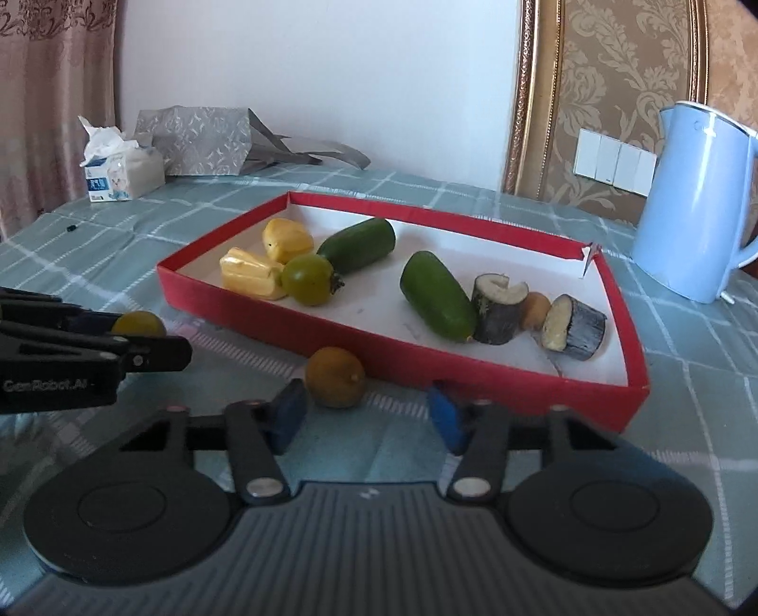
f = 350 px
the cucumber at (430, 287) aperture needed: 1.2 inches.
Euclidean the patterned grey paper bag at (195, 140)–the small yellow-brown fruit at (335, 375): 22.1 inches.
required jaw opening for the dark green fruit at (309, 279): 1.4 inches.
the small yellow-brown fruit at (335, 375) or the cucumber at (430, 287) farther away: The cucumber.
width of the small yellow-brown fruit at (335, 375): 1.1 inches.
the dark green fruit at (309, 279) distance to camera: 8.8 inches.
